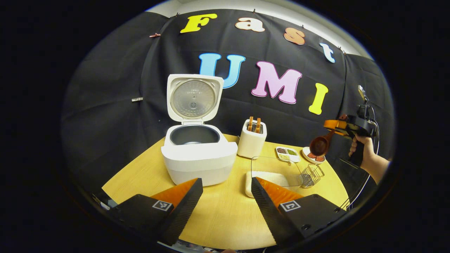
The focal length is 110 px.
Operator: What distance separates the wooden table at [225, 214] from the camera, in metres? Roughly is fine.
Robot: Approx. 0.26 m
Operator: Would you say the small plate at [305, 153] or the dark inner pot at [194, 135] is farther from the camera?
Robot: The small plate
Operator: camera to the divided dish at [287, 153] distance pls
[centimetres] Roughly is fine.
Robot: Approx. 62 cm
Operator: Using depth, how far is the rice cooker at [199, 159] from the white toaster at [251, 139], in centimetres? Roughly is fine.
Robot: Approx. 32 cm
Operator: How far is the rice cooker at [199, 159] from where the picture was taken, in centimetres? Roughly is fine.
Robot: Approx. 27 cm
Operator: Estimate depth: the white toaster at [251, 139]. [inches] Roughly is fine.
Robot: Approx. 20 in
